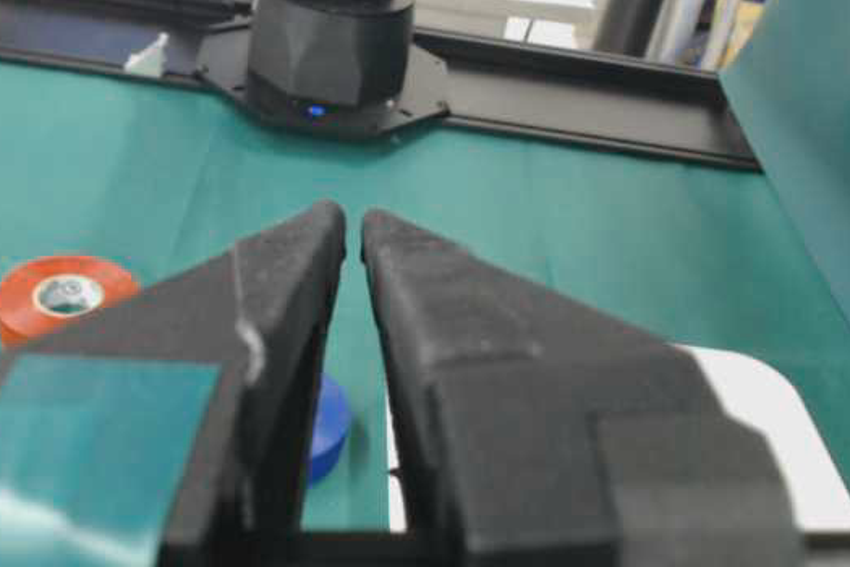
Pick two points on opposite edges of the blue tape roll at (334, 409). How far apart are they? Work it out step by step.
True span ≈ 4.8 cm
Edges: (324, 477), (338, 386)
Span in the image = √((338 - 324)² + (477 - 386)²) = 92 px
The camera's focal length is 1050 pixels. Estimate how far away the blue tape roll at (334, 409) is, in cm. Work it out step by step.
Distance from the camera = focal length · true span / span in the image = 1050 · 4.8 / 92 = 54.8 cm
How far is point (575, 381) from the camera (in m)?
0.085
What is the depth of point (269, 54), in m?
0.825
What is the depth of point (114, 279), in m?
0.576
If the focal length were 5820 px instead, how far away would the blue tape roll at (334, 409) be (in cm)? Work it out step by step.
Distance from the camera = focal length · true span / span in the image = 5820 · 4.8 / 92 = 303.7 cm
